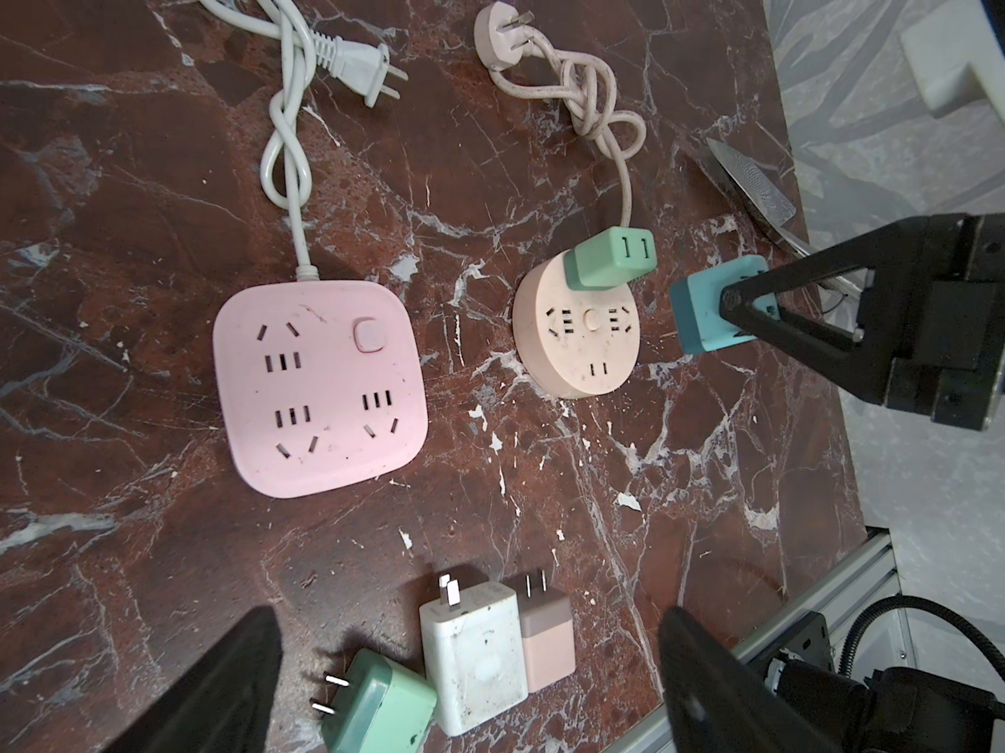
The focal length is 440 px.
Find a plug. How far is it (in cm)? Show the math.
Position in the image: (470, 625)
Edges: (425, 658), (522, 646)
Size in pixels = √((522 − 425)² + (658 − 646)²) = 98 px
Real size ≈ 5.6 cm
Depth = focal length × real size / size in pixels = 440 × 5.6 / 98 = 25.1 cm
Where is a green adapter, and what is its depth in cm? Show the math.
Position in the image: (383, 704)
Edges: (335, 697), (425, 734)
Size in pixels = √((425 − 335)² + (734 − 697)²) = 97 px
Real size ≈ 5.0 cm
Depth = focal length × real size / size in pixels = 440 × 5.0 / 97 = 22.7 cm
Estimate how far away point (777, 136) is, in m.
0.55
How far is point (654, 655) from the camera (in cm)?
34.9
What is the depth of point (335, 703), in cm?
22.3
